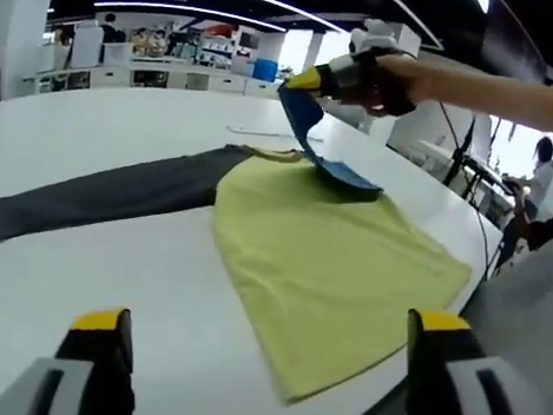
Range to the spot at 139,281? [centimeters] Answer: 18.3 centimeters from the camera.
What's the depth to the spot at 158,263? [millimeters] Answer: Estimated at 207 millimeters.
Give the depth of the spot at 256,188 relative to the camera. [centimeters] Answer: Roughly 36.3 centimeters.
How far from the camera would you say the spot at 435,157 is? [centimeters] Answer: Somewhere near 209.8 centimeters.
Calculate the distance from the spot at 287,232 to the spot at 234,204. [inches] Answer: Around 3.0 inches.
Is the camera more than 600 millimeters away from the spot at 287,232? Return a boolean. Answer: false
